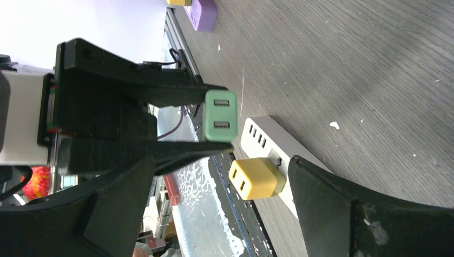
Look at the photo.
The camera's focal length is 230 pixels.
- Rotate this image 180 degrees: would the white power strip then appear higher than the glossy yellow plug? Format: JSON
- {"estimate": "no"}
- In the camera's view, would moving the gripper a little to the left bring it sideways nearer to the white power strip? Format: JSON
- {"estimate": "no"}
